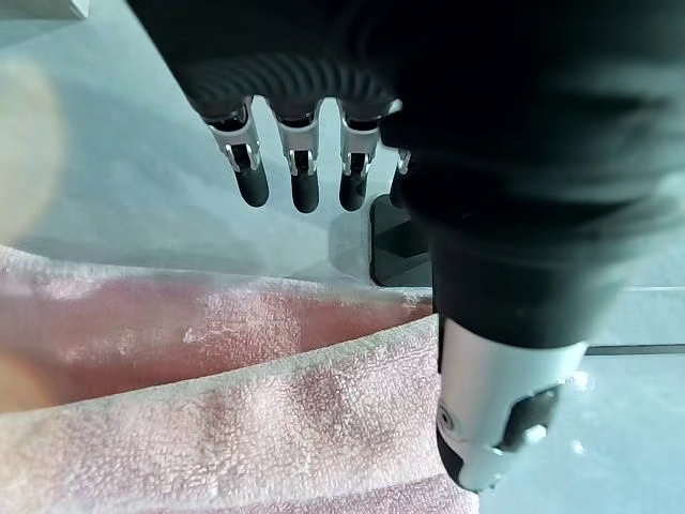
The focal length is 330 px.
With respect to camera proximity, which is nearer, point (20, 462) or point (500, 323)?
point (500, 323)

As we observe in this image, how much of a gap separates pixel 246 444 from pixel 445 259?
126 mm

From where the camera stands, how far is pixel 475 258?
60 millimetres

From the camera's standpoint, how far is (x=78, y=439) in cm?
12.9

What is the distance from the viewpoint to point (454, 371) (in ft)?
0.279

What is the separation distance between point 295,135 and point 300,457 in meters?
0.143

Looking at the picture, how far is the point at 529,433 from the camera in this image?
85 millimetres

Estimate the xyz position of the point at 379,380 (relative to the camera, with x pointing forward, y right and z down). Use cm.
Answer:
(16.1, 1.4, 5.0)

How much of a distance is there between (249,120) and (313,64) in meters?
0.075

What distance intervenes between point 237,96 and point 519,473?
0.297 m

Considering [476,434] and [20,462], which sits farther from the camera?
[20,462]

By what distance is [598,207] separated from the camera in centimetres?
5.1

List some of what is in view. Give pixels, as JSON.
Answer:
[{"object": "towel", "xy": [214, 428]}]

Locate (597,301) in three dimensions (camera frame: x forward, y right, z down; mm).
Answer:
(61, 45, 5)

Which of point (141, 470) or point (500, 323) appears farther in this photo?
point (141, 470)

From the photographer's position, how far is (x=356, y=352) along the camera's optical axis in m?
0.162

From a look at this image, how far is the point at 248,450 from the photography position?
14.4 cm

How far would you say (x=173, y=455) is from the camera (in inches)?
5.45
